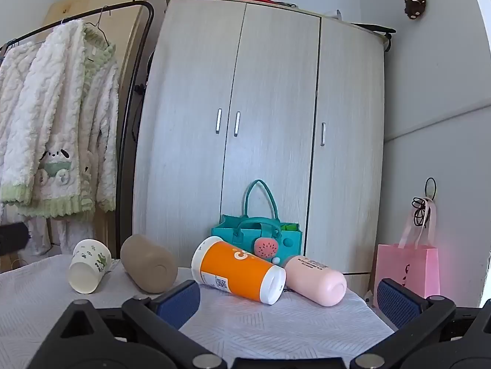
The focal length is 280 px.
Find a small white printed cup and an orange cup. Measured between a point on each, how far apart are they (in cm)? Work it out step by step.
Small white printed cup: pixel (90, 261), depth ~ 32.6 cm
Orange cup: pixel (223, 266), depth ~ 40.7 cm
Difference across the image ~ 19.4 cm
Depth difference = 40.7 - 32.6 = 8.1 cm
Total distance = sqrt(difference across the image**2 + depth difference**2) = sqrt(19.4**2 + 8.1**2) = 21.0 cm
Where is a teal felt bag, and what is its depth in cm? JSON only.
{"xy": [244, 236], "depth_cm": 86.0}
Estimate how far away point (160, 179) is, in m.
0.961
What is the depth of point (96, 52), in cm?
66.2
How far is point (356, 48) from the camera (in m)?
1.101
